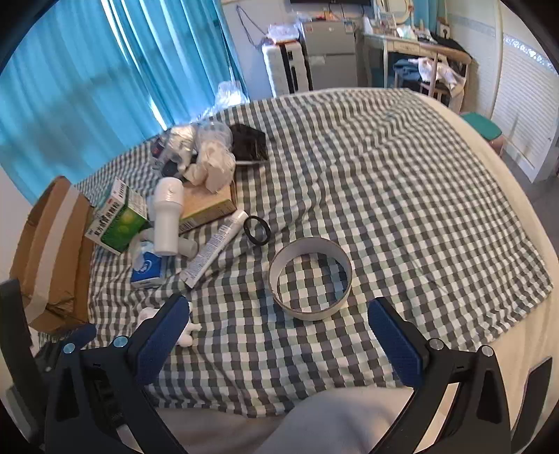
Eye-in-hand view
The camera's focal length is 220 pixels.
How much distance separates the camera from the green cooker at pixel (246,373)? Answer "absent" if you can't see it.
absent

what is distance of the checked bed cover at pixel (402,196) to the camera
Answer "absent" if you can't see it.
The depth is 11 inches.

